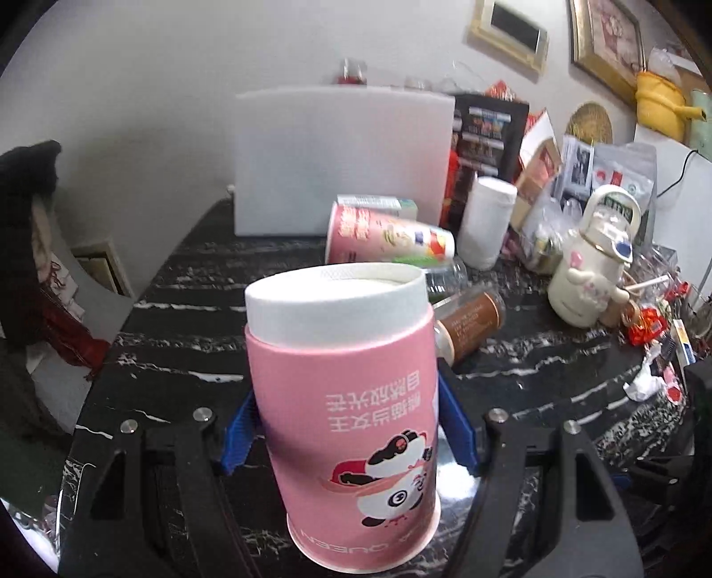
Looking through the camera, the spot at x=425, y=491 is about 8.4 cm away.
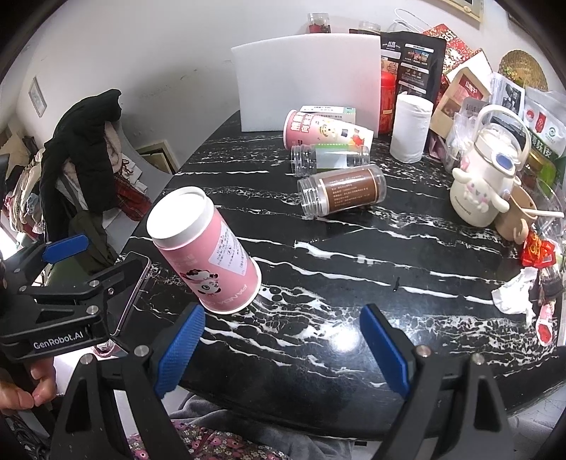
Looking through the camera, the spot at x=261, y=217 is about 33.0 cm away.
